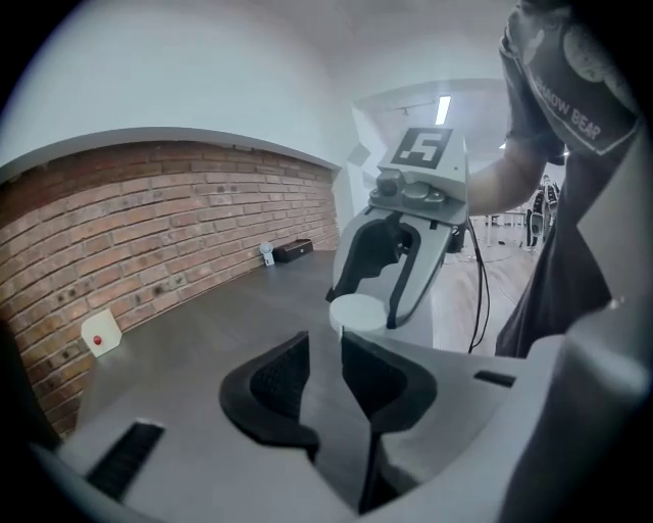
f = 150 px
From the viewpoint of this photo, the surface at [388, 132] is 321.1 cm away.
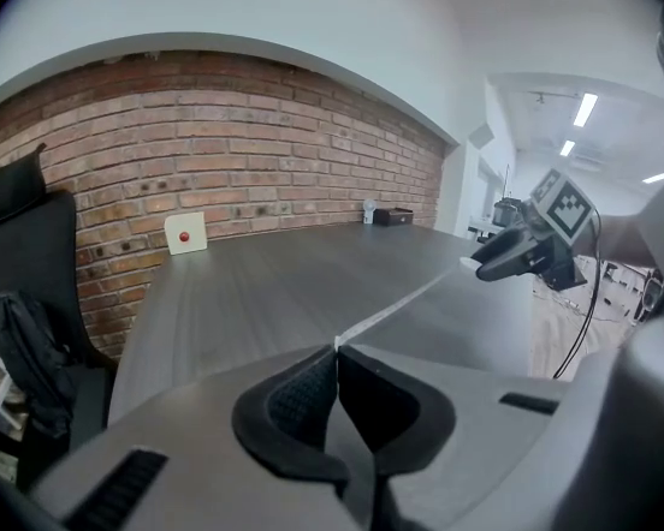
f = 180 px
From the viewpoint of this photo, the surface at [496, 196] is 271.0 cm away.
